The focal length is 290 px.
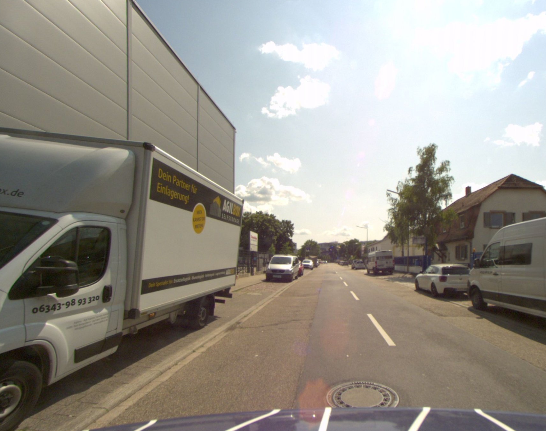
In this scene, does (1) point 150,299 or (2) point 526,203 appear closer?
(1) point 150,299

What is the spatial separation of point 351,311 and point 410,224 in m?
22.4

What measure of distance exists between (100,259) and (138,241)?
0.50 metres

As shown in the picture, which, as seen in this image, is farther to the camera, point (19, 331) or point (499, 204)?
point (499, 204)

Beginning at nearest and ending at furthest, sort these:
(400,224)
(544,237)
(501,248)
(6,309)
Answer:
1. (6,309)
2. (544,237)
3. (501,248)
4. (400,224)

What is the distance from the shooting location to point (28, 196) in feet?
12.2

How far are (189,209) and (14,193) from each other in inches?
87.4

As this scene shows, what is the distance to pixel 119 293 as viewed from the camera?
421 cm

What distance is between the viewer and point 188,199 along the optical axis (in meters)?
5.61

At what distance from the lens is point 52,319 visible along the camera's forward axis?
128 inches

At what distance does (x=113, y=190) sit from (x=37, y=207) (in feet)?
2.43

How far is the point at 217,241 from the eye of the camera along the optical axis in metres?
6.93

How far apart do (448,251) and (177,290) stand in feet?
102

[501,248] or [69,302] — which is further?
[501,248]

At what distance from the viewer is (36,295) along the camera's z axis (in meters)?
3.04

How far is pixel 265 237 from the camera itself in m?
70.0

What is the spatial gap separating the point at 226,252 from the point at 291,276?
13.0 m

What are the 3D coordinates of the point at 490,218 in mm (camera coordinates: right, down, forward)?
(19626, 53, 23357)

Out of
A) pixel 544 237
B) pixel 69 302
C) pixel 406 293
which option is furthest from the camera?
pixel 406 293

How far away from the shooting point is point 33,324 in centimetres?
308

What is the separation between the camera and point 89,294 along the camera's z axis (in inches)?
151

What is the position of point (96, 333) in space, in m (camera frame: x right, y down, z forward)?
(-2.05, 1.44, 3.77)

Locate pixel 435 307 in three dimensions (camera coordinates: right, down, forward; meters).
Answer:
(5.79, 3.21, 9.13)
